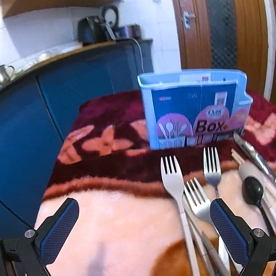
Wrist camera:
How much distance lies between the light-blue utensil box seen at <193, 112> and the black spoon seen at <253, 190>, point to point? 0.129 metres.
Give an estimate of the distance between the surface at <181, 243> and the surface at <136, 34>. 1.529 metres.
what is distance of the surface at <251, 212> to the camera 0.131 metres.
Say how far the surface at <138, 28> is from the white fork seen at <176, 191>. 1.514 metres.
